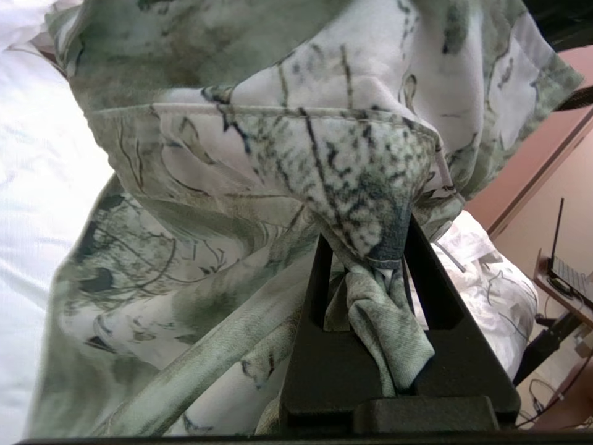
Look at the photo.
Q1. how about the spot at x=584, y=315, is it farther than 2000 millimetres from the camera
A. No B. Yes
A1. A

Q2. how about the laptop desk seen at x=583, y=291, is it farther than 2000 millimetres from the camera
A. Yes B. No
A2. B

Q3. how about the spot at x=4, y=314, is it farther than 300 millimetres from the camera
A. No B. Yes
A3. B

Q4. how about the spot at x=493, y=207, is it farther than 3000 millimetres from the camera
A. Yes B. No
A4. B

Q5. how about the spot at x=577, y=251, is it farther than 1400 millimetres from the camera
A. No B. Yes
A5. B

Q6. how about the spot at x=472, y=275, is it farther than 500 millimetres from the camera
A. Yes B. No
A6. A

